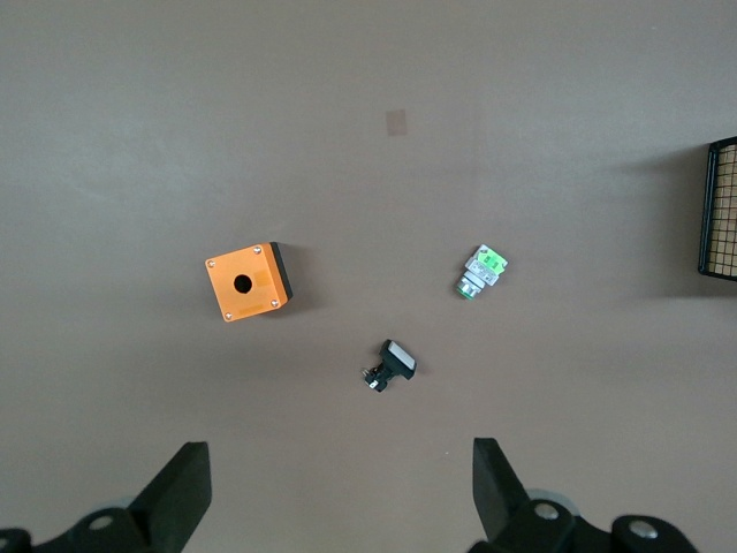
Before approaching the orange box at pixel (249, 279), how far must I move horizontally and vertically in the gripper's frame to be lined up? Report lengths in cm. The in-plane displacement from the gripper axis to the orange box at pixel (249, 279) amounts to 13.4 centimetres left and 3.3 centimetres up.
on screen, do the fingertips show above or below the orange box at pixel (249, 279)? In the image, the fingertips are below the orange box at pixel (249, 279).
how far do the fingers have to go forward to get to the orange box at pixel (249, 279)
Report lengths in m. 0.363 metres or so.
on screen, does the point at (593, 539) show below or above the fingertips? The point at (593, 539) appears below the fingertips in the image.
